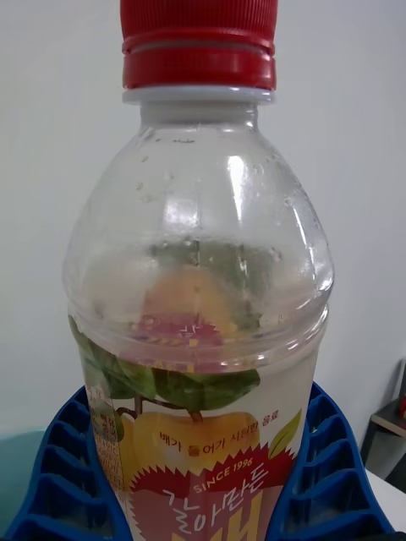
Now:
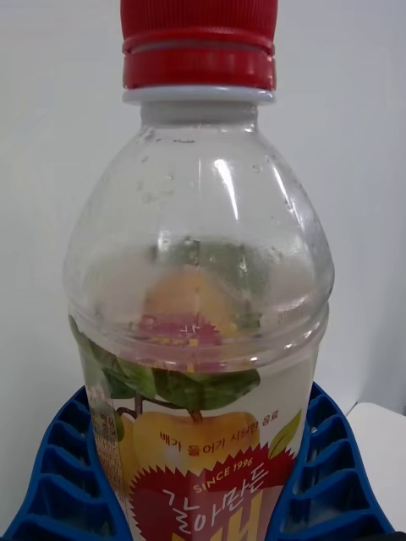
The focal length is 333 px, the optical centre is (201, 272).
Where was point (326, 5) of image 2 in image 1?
[311, 131]
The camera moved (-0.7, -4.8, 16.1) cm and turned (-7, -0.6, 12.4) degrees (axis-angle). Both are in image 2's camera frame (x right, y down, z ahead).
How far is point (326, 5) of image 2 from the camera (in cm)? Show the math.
Same point in image 1: (311, 131)
Lens distortion: small
With the camera's turn undone = (311, 131) rotated by (7, 0.6, -12.4) degrees = (283, 57)
Parallax in y = 57 - 5 = 52 px
Pixels from centre = 57 - 272 = -215 px
Depth = (focal length * move down - pixels from centre * move ahead) / parallax = (333 * (-4.8) - (-215) * 16.1) / 52 = (-1598.4 - (-3461.5)) / 52 = 1863.1 / 52 = 35.8 cm
